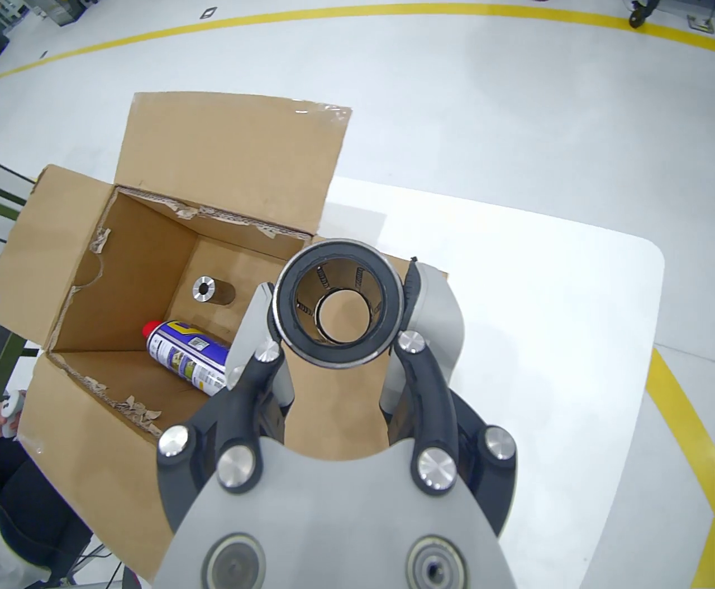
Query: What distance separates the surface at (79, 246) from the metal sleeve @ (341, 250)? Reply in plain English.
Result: 40.0 centimeters or so.
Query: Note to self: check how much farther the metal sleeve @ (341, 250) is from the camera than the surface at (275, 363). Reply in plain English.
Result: Roughly 2.1 centimeters farther from the camera.
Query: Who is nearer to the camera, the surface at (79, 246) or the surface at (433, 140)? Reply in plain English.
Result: I'd say the surface at (79, 246).
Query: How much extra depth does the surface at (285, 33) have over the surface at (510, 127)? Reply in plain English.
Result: 51.9 centimeters more distance.
